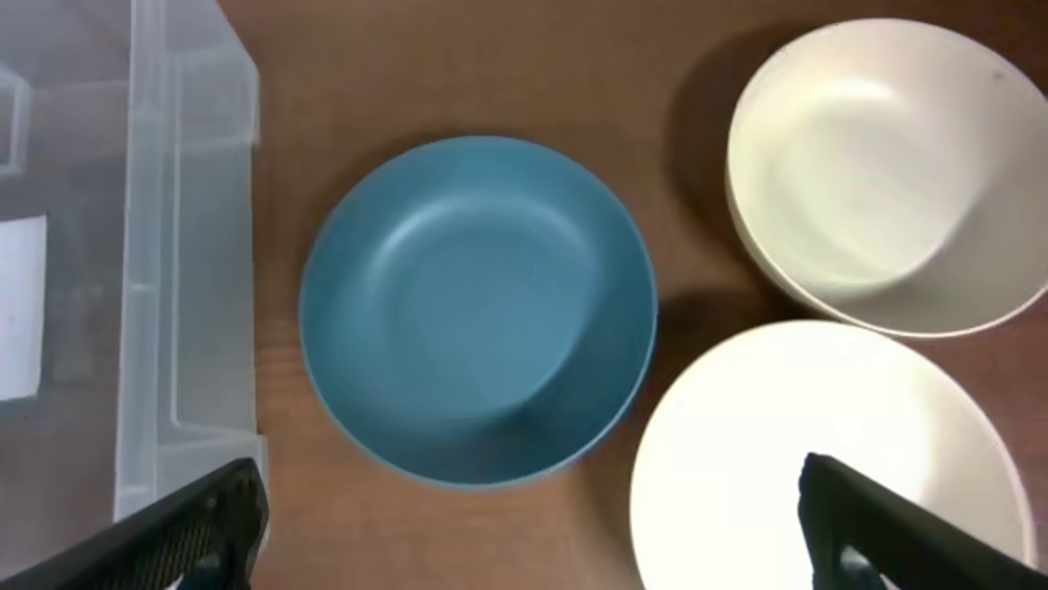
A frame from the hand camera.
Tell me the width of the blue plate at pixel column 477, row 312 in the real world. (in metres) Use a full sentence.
From the image, the width of the blue plate at pixel column 477, row 312 is estimated at 0.205 metres.
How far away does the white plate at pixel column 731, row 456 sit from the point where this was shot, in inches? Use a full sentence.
Seen from the camera, the white plate at pixel column 731, row 456 lies at a depth of 12.7 inches.
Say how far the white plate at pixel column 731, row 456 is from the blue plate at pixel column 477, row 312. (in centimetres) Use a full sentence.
The distance separating the white plate at pixel column 731, row 456 and the blue plate at pixel column 477, row 312 is roughly 18.1 centimetres.
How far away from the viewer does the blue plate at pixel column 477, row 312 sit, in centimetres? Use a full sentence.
The camera is separated from the blue plate at pixel column 477, row 312 by 35.0 centimetres.
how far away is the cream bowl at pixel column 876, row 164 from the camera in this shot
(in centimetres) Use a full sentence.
In this image, the depth of the cream bowl at pixel column 876, row 164 is roughly 36.7 centimetres.
